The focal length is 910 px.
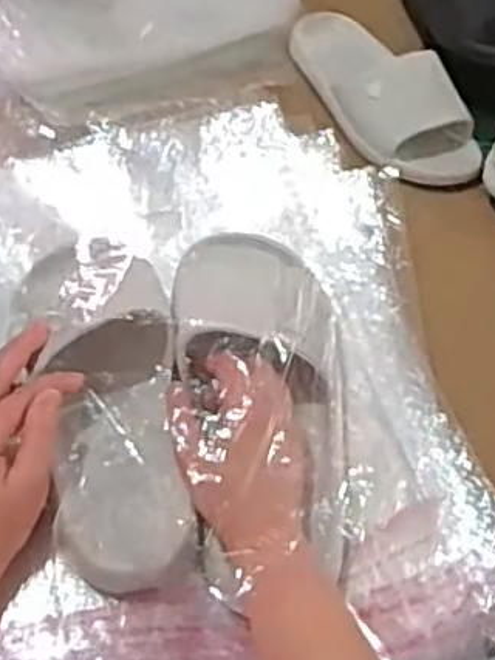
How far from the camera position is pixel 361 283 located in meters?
0.699

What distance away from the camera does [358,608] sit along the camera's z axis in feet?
1.877

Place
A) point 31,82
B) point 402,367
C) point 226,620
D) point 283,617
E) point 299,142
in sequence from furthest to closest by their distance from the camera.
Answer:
point 31,82
point 299,142
point 402,367
point 226,620
point 283,617

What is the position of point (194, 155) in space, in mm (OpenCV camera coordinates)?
(-44, -142, 739)

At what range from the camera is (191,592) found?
56.0cm

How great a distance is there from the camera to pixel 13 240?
692 millimetres

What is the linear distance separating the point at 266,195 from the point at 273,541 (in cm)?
30.9

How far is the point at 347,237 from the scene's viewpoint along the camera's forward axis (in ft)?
2.359

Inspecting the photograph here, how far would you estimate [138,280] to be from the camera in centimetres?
61.6

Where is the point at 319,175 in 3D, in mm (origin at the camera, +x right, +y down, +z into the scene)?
(58, -125, 734)

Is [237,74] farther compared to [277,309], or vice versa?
[237,74]

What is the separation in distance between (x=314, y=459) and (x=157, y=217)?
242mm

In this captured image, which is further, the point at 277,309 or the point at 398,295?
the point at 398,295

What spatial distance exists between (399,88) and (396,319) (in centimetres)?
27.0

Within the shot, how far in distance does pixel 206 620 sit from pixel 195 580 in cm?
2.5

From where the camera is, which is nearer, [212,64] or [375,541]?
[375,541]

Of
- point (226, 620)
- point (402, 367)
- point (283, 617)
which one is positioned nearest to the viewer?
point (283, 617)

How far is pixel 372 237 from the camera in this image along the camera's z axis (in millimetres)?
722

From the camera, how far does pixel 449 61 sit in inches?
33.99

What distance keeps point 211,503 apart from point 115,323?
0.441 feet

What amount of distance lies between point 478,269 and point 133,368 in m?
0.310

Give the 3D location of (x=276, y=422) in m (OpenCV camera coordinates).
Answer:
(0.017, 0.057, 0.559)

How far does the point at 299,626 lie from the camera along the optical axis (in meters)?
0.492
